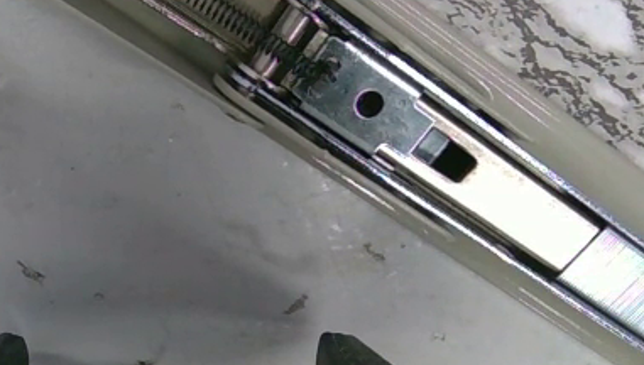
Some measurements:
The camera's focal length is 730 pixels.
Operator: Does pixel (29, 301) appear closer to the camera than pixel (291, 19) in this picture? Return a boolean.
Robot: false
Operator: What's the range from the camera to pixel (124, 264)? Answer in a sentence.
Robot: The range from the camera to pixel (124, 264) is 14.2 cm.
Operator: What's the range from the camera to pixel (17, 93)? Answer in a sentence.
Robot: The photo places pixel (17, 93) at a depth of 12.3 cm.
Operator: What's the depth to pixel (49, 124)? Answer in a sentence.
Robot: The depth of pixel (49, 124) is 12.7 cm.
Operator: What's the 3D distance pixel (17, 93) to pixel (291, 19)? Answer in a sentence.
Robot: The distance separating pixel (17, 93) and pixel (291, 19) is roughly 5.2 cm.
Operator: What distance separates pixel (124, 264) from pixel (49, 124)? Answer in a sentence.
Robot: The distance from pixel (124, 264) to pixel (49, 124) is 3.2 cm.
Operator: Can you tell how far pixel (19, 227) is from the camera? Answer in a sentence.
Robot: The camera's distance to pixel (19, 227) comes out to 13.4 cm.
Operator: What is the distance between the camera and pixel (130, 294)? Answer in a sentence.
Robot: From the lens, pixel (130, 294) is about 14.5 cm away.
